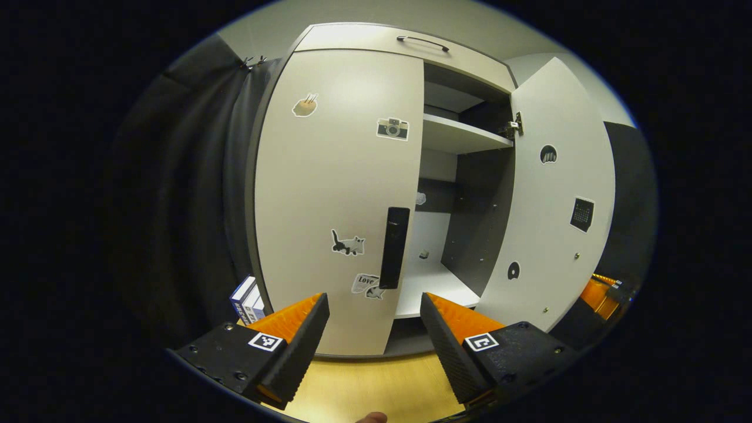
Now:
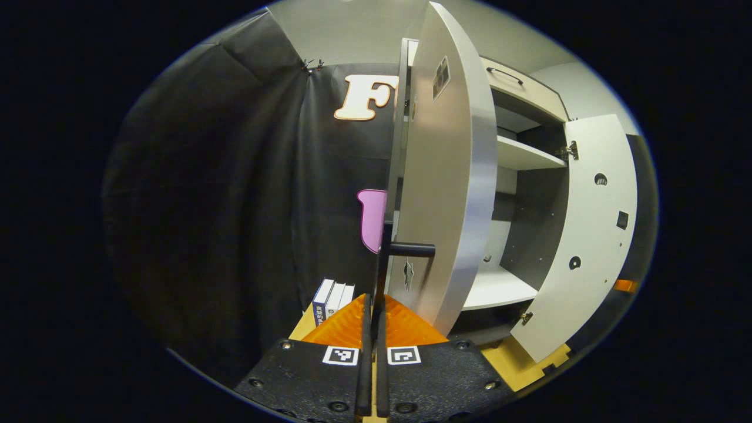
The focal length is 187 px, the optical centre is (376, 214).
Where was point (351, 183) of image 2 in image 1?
hidden
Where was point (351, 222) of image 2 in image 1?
hidden
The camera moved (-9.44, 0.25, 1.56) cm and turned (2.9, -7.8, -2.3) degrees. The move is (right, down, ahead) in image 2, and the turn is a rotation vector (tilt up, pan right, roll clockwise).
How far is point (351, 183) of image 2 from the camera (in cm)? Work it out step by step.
In image 1: hidden, so can't triangulate
Estimated depth ≈ 62.0 cm
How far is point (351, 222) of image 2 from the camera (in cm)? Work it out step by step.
In image 1: hidden, so can't triangulate
Estimated depth ≈ 62.9 cm
